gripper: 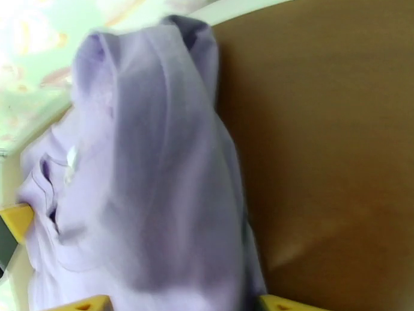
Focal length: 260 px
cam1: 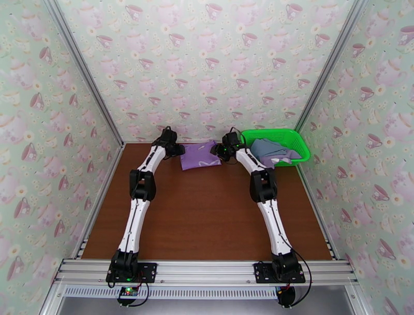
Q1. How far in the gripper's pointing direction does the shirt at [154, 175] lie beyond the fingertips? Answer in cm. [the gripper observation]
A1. 1.5 centimetres

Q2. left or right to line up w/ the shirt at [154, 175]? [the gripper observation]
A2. Left

